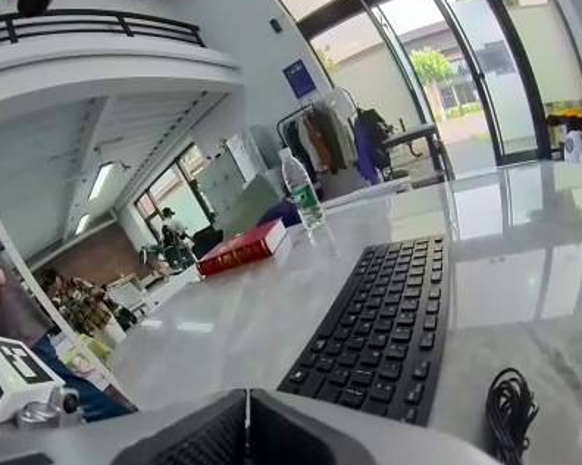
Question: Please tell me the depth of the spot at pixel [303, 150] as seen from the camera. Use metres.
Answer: 2.9

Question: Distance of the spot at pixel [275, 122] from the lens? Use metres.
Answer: 3.2

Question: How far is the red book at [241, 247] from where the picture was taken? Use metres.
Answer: 0.6

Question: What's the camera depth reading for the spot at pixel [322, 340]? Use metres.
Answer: 0.2

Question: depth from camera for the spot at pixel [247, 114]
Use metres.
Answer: 3.3

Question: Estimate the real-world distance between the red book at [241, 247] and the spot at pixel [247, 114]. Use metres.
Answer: 3.3

